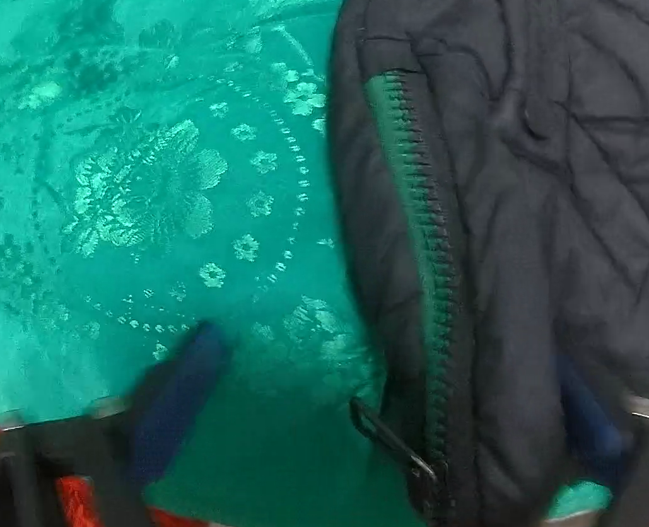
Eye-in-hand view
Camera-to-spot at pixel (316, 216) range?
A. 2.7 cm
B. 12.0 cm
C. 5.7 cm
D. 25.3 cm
B

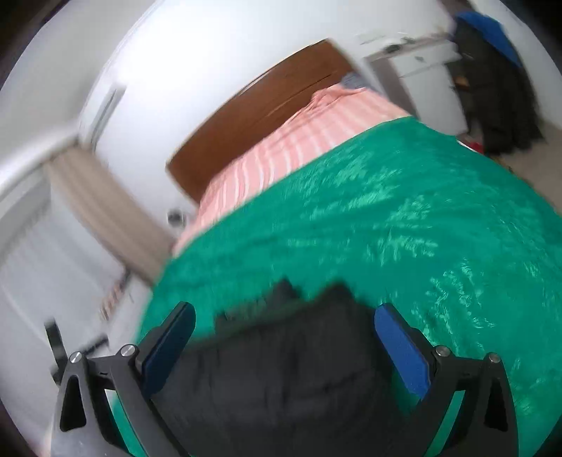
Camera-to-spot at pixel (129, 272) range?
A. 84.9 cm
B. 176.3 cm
B

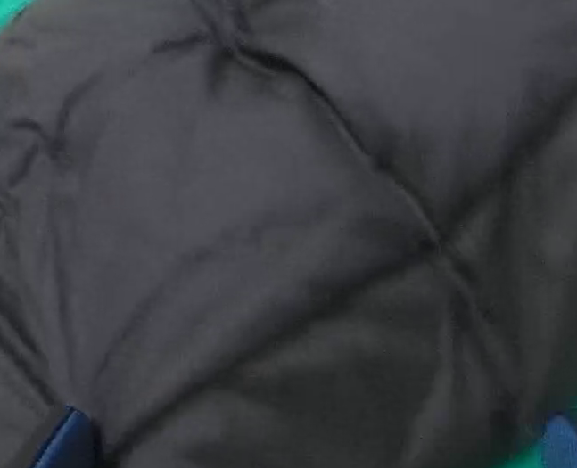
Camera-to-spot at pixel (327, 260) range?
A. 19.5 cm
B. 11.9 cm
B

